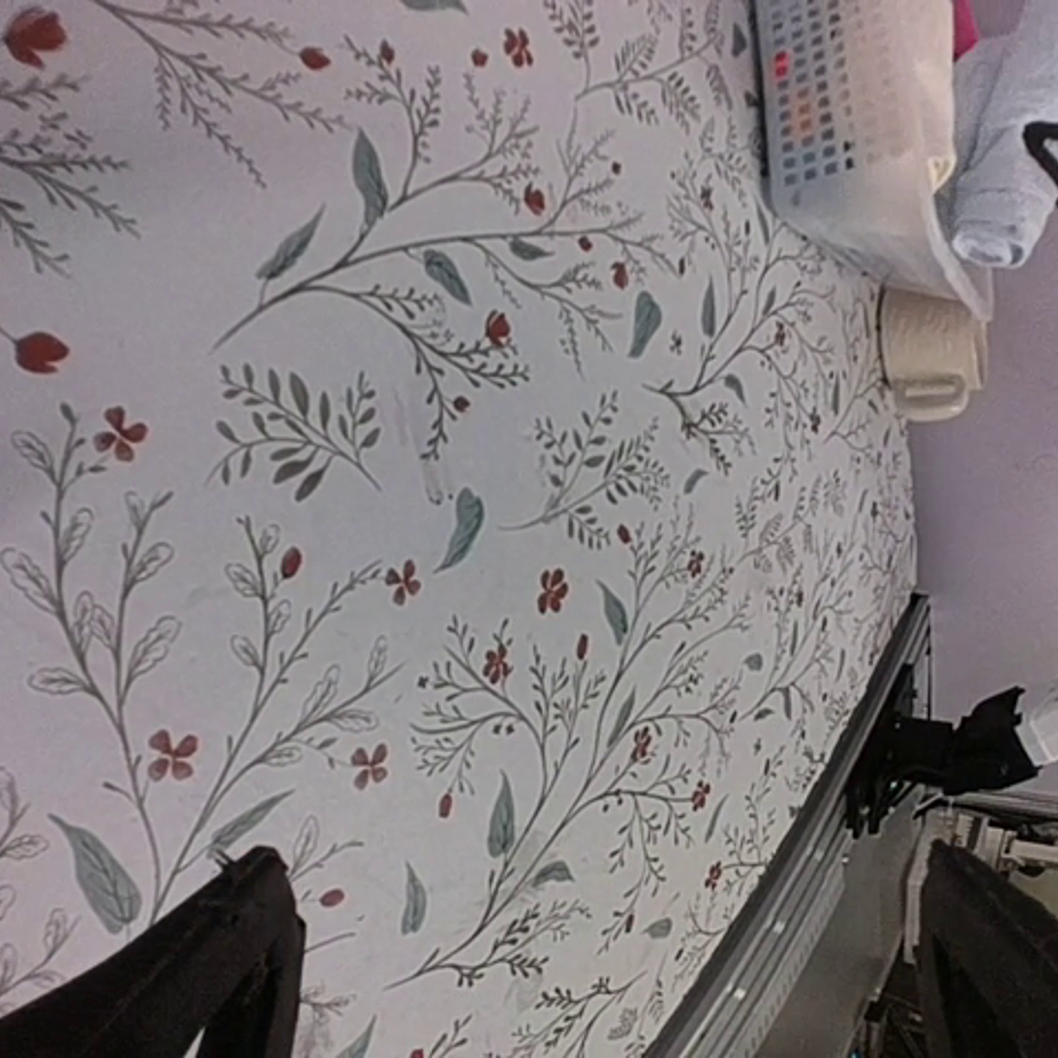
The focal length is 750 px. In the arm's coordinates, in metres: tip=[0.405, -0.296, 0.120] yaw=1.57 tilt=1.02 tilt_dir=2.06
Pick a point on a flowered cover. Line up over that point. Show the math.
Flowered cover: pixel (408, 494)
Spot straight below the gripper: (213, 722)
Error right in the image ≈ 0.065 m
Error up in the image ≈ 0.055 m
Image right, in the arm's axes = (cos(yaw), sin(yaw)) = (cos(1.57), sin(1.57)) = (0.001, 1.000)
Image up, in the arm's axes = (-sin(yaw), cos(yaw)) = (-1.000, 0.001)
Move = error right × image right + error up × image up = 0.065 × (0.001, 1.000) + 0.055 × (-1.000, 0.001) = (-0.055, 0.065) m
Goal = tip + move = (0.405, -0.296) + (-0.055, 0.065) = (0.350, -0.231) m
Length of the move = √((-0.055)² + 0.065²) = 0.085 m
Already lined up (within 0.02 m)? 0.085 ≥ 0.02, so no
